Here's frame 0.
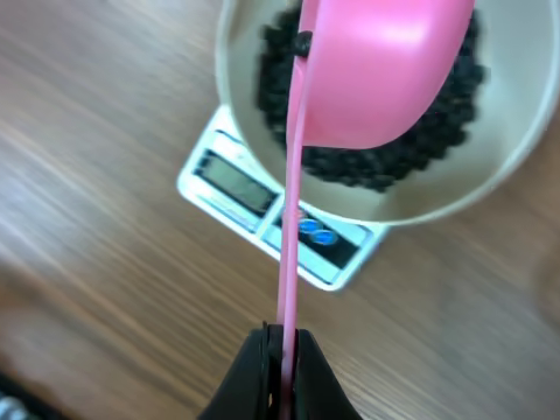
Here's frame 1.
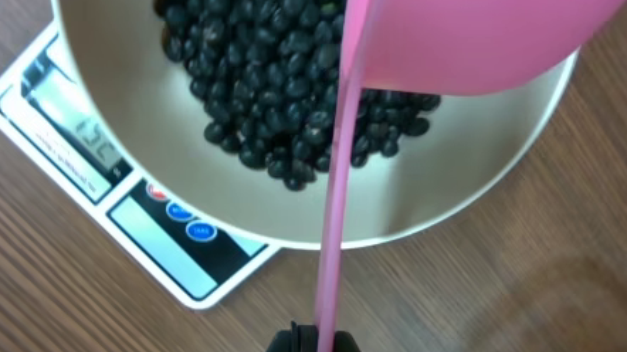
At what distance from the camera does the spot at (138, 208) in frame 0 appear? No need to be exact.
The depth is 0.32 m.
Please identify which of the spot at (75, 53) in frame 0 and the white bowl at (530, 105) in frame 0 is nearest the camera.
The nearer one is the white bowl at (530, 105) in frame 0.
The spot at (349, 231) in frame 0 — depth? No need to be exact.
0.28 m from the camera.
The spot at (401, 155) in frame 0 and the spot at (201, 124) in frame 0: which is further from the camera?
The spot at (201, 124) in frame 0 is deeper.
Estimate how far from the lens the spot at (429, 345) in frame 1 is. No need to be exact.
Depth: 0.28 m.
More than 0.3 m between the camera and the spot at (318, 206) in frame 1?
No
